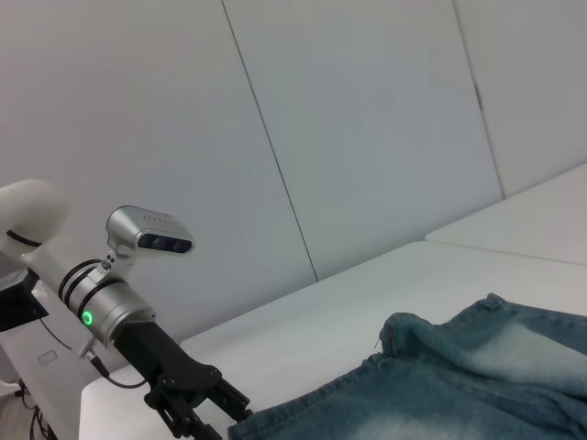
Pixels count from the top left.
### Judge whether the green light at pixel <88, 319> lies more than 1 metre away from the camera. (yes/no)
no

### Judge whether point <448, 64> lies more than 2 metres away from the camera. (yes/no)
no

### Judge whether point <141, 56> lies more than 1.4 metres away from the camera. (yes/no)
no

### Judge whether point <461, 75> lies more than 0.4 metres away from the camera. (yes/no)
yes

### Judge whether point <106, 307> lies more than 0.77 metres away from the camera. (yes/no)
no

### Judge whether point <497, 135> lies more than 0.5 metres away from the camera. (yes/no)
yes

